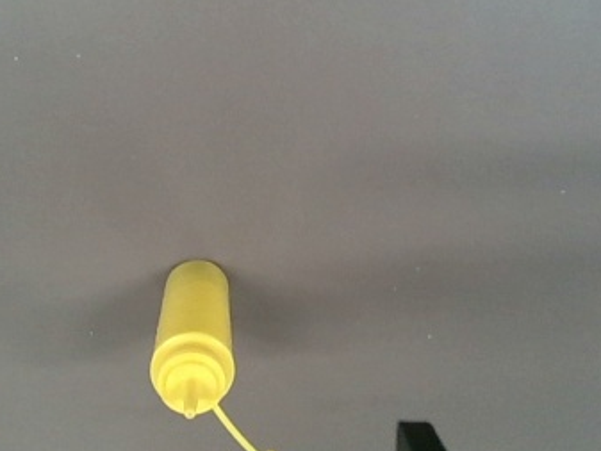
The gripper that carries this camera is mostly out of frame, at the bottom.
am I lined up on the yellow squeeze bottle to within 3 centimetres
no
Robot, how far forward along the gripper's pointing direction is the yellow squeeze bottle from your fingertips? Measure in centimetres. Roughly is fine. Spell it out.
twenty-one centimetres
